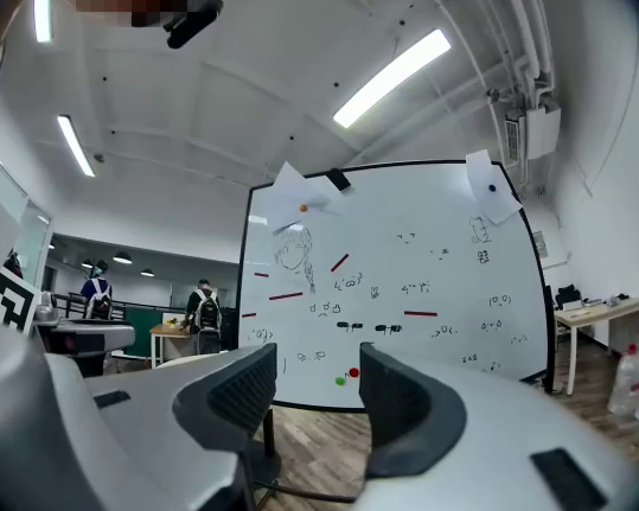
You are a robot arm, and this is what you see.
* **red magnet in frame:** Yes.
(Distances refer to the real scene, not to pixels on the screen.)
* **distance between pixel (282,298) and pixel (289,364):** 0.23 m.
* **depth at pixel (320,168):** 3.05 m.
